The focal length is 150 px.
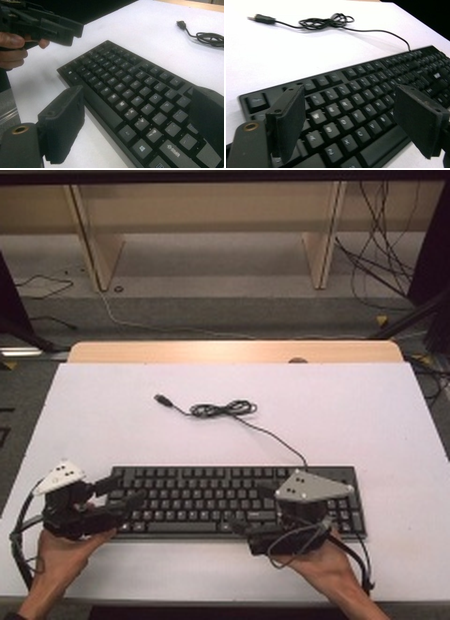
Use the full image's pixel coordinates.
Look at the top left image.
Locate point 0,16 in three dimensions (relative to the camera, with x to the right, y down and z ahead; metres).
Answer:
(-0.133, -0.081, 0.191)

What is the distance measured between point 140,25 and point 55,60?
9.19 inches

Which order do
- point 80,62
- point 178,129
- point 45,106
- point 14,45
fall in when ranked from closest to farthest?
point 178,129 < point 14,45 < point 45,106 < point 80,62

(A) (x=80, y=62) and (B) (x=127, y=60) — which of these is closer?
(B) (x=127, y=60)

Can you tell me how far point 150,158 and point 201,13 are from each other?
0.40 m

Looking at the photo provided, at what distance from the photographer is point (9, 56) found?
9.84 inches

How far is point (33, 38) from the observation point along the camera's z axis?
20.3 cm

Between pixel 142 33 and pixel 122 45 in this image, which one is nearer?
pixel 122 45

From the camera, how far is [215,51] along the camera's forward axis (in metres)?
0.27

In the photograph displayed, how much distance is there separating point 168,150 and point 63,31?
0.615 feet

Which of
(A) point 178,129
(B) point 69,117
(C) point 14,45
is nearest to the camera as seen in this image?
(B) point 69,117

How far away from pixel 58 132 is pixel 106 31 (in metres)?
0.38

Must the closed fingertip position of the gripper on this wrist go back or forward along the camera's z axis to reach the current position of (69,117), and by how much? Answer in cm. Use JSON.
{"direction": "back", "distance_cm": 3.0}

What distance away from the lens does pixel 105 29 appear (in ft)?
1.40

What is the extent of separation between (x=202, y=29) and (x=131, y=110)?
0.28 m

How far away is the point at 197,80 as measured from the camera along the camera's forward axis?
0.23 meters

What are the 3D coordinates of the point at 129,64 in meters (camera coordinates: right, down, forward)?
(0.029, -0.032, 0.255)

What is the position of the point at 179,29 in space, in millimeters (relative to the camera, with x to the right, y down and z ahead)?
(160, -128, 348)

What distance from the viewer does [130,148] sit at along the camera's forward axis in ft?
0.53

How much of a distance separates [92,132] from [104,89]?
2.42 inches

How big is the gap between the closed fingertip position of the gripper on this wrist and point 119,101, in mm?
99

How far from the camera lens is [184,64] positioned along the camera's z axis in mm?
260

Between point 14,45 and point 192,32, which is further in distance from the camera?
point 192,32

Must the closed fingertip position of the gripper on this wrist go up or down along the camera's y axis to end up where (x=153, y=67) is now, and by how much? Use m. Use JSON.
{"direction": "up", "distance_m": 0.032}

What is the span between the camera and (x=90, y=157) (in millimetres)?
182

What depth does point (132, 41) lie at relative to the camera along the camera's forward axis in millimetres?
352

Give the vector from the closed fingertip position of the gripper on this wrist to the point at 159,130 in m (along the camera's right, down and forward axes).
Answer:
(0.036, 0.046, 0.056)
